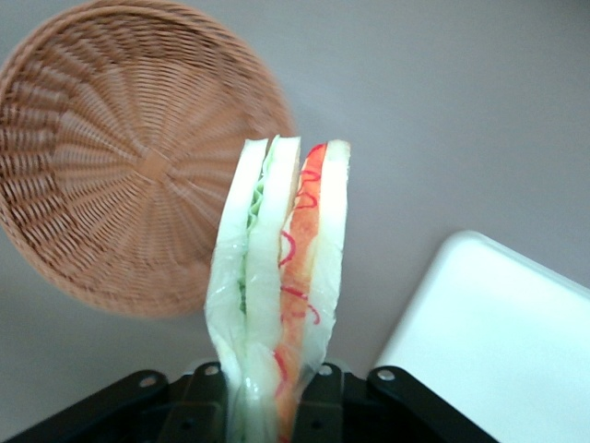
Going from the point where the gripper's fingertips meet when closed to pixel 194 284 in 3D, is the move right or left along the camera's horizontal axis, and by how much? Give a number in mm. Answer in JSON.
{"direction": "left", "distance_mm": 93}

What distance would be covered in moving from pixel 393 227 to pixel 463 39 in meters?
0.21

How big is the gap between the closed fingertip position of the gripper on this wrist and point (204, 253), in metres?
0.23

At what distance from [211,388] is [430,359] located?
0.38m

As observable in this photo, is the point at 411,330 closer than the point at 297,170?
No

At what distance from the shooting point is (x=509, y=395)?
425mm

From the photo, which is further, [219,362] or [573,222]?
[573,222]

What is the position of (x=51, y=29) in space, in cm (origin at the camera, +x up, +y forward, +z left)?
(16.9, 30.8, 21.3)

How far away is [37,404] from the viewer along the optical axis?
41.3 cm

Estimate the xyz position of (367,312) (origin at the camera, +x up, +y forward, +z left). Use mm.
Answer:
(-99, 409, -80)

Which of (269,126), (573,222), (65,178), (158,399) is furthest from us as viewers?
(573,222)

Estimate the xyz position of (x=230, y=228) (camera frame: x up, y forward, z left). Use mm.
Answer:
(-1, 130, 25)

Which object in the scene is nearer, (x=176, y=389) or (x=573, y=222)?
(x=176, y=389)

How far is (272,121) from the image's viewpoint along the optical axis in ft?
1.10

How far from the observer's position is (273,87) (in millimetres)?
314

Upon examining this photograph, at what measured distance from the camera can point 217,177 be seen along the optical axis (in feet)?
1.22

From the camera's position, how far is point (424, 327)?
41.1cm

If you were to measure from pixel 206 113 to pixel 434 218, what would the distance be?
0.882 feet

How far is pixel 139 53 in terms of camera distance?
1.140 ft

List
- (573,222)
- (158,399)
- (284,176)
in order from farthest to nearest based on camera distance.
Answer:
(573,222), (284,176), (158,399)

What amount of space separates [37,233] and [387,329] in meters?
0.38

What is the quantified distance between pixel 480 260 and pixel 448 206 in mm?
73

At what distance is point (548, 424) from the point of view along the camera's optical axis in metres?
0.43

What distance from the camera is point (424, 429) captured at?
3.51 inches

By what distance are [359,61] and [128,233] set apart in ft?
0.99

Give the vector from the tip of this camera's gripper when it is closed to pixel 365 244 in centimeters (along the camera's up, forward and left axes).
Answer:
(3.3, 23.5, -8.8)

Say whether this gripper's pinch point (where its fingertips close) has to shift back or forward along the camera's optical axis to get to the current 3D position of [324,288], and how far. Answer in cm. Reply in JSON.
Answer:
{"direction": "back", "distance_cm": 4.7}
